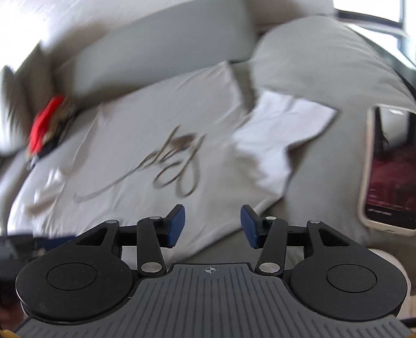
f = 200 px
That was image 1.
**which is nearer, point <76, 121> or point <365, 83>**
point <365, 83>

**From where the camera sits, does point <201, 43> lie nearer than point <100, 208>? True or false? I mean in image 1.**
false

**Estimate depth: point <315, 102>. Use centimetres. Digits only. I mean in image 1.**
25.7

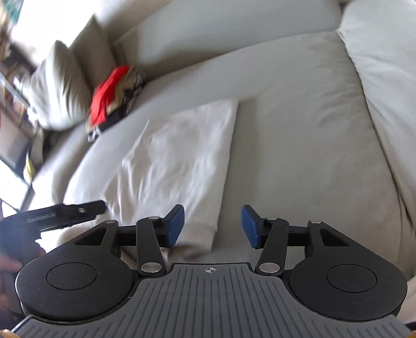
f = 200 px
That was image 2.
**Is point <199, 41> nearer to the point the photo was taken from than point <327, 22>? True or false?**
false

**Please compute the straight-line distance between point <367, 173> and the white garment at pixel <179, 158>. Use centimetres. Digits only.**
28.2

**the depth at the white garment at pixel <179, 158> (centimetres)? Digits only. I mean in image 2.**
33.8

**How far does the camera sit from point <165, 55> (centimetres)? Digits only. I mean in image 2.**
64.6

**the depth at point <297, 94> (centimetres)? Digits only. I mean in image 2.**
30.4

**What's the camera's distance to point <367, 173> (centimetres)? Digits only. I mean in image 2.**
17.3

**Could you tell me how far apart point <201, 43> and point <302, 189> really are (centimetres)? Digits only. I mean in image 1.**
50.6

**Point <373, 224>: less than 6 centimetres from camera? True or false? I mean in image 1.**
false

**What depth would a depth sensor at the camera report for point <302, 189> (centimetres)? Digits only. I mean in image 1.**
21.7

